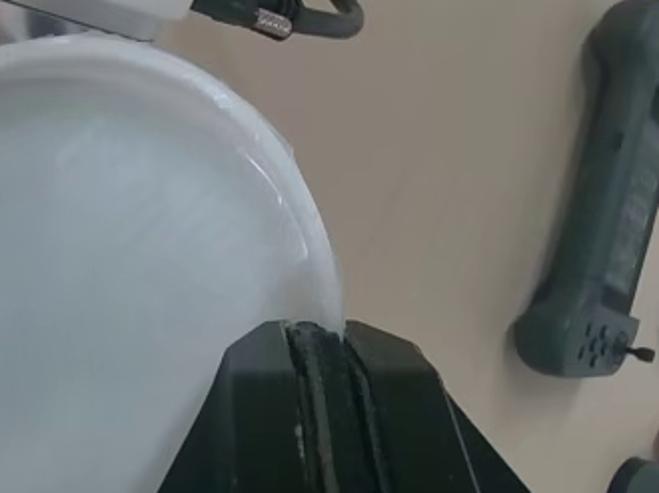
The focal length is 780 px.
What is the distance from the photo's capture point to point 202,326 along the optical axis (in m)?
0.10

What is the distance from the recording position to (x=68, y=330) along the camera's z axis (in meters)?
0.10

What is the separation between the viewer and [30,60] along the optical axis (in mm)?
86

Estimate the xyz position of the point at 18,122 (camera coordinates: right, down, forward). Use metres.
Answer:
(-0.036, -0.014, 0.089)

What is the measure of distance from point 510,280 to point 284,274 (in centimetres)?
34.4

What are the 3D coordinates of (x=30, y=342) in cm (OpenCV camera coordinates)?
(-3.7, 1.2, 9.5)

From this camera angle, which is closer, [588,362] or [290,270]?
[290,270]

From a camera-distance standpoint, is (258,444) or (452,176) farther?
(452,176)

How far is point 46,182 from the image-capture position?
92mm

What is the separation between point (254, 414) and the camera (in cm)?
6.9

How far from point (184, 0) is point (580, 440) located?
46.1cm

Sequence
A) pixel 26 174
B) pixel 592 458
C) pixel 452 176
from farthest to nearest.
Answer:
pixel 592 458, pixel 452 176, pixel 26 174

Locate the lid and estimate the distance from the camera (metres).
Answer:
[6, 388], 0.094 metres

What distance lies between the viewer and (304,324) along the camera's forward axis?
8.7 centimetres

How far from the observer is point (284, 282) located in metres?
0.10

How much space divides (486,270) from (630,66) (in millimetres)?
135

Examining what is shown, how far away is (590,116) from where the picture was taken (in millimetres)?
461

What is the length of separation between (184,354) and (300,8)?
0.09 metres
